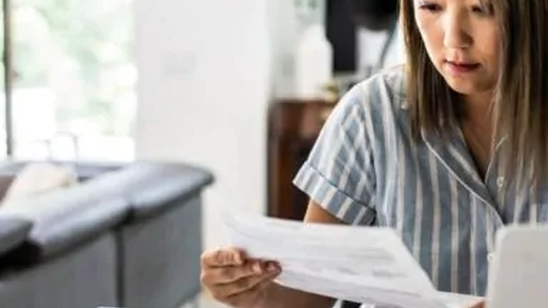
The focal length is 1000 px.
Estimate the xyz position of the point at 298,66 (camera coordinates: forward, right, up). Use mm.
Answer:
(4338, 109, 382)

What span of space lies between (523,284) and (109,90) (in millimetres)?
4510

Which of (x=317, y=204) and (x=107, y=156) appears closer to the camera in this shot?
(x=317, y=204)

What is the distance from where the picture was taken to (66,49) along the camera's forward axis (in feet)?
16.6

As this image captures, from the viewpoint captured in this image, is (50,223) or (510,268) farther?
(50,223)

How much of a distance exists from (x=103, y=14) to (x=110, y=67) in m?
0.26

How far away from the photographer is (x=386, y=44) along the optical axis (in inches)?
165

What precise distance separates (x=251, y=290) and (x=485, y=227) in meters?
0.32

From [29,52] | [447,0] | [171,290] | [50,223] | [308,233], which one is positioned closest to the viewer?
[308,233]

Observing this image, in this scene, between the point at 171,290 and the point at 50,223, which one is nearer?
the point at 50,223

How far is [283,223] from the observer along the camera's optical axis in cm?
89

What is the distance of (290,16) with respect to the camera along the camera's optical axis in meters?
4.58

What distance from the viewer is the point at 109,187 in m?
2.90

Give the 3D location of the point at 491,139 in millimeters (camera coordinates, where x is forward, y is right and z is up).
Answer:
(1292, 285, 20)

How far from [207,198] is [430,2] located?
10.4ft

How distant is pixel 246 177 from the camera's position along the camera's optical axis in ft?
14.2

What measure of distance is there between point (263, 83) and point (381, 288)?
3.37 meters

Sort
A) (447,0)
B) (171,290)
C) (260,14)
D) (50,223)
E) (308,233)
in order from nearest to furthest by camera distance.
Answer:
(308,233), (447,0), (50,223), (171,290), (260,14)

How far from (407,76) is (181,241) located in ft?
7.32

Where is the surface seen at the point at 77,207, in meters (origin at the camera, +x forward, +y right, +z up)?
(2.62, -0.51, -0.14)

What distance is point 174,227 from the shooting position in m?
3.36

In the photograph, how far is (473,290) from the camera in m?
1.26

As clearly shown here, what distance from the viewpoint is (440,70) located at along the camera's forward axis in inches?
47.4
